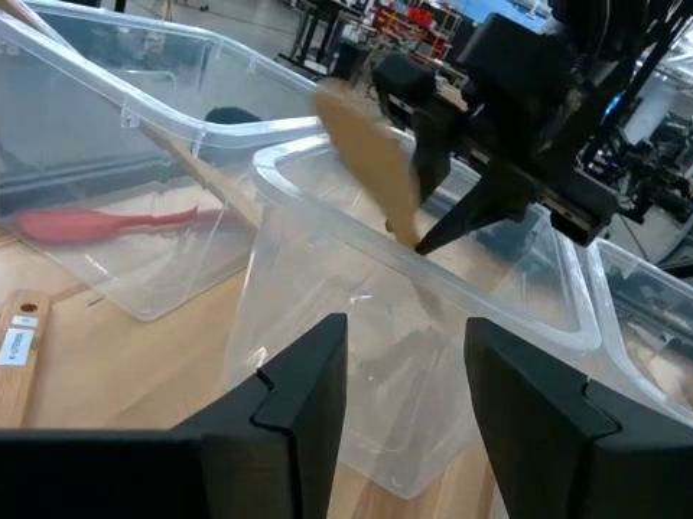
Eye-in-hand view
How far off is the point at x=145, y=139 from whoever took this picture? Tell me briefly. Around 260 millimetres.
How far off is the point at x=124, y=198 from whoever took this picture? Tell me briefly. Around 291 millimetres.
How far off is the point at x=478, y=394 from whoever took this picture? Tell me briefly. Around 95 millimetres.
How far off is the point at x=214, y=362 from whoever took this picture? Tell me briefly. Around 322 millimetres.
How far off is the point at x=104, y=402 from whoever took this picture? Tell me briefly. Around 264 millimetres.
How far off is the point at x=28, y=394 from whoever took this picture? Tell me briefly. Around 247 millimetres.
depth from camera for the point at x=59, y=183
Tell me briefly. 308 millimetres from the camera.
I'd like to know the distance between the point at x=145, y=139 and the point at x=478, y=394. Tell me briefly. Looks like 234 millimetres.
